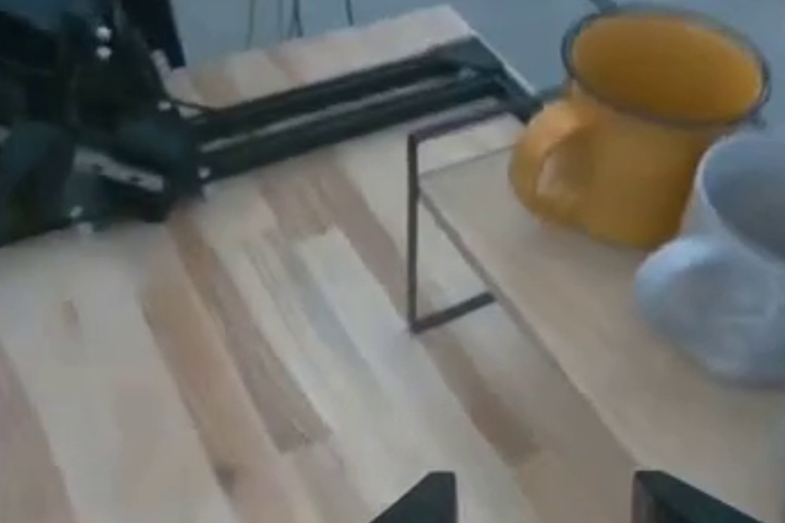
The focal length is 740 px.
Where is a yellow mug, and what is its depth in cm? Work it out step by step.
Location: (665, 71)
Edges: (590, 233), (690, 14)
Span in the image = sqrt((690 - 590)^2 + (233 - 14)^2) = 241 px
Actual span: about 13.5 cm
Depth = focal length * actual span / span in the image = 740 * 13.5 / 241 = 41.5 cm
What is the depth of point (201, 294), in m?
0.586
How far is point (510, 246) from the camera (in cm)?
43.2
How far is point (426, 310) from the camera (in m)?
0.592
